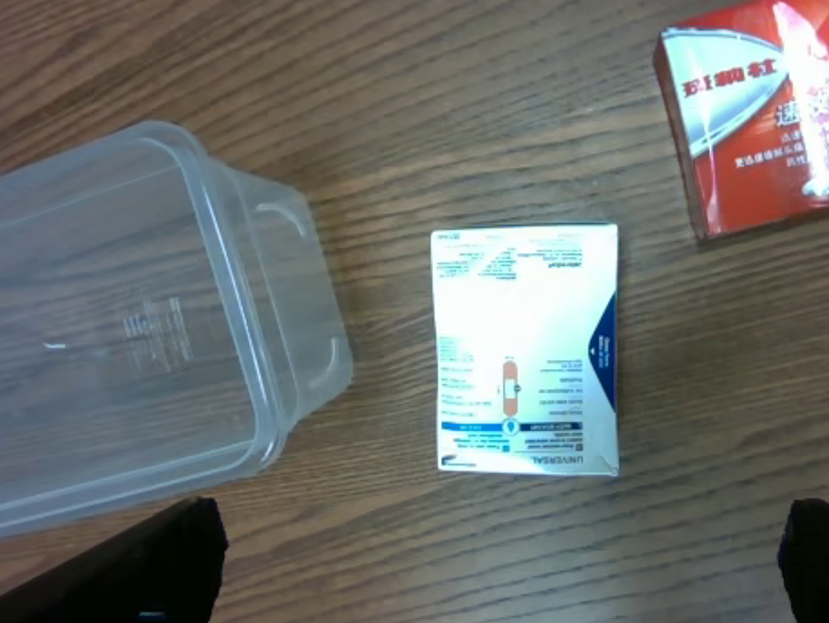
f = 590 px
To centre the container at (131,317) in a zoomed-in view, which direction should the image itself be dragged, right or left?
right
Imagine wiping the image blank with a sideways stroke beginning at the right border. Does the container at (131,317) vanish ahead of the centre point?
no
